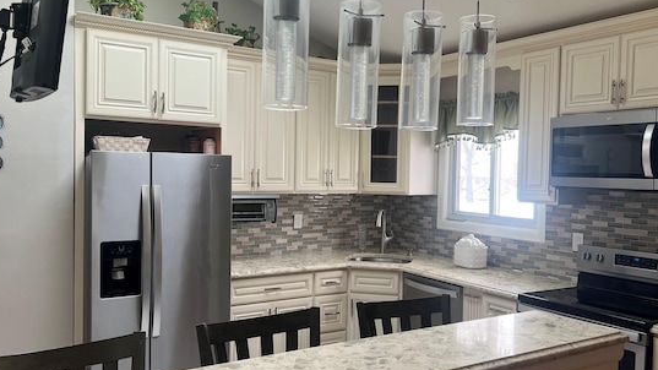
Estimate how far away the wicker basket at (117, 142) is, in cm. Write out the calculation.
Endpoints: (92, 143), (149, 144)
True size ~ 32.2 cm
Size in pixels = sqrt((149 - 92)**2 + (144 - 143)**2) = 57 px
Focal length ~ 550 px
Depth = focal length * true size / size in pixels = 550 * 32.2 / 57 = 310.7 cm
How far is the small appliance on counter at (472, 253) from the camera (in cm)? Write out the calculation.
Endpoints: (470, 233), (470, 269)
True size ~ 25.4 cm
Size in pixels = 269 - 233 = 36 px
Depth = focal length * true size / size in pixels = 550 * 25.4 / 36 = 388.1 cm
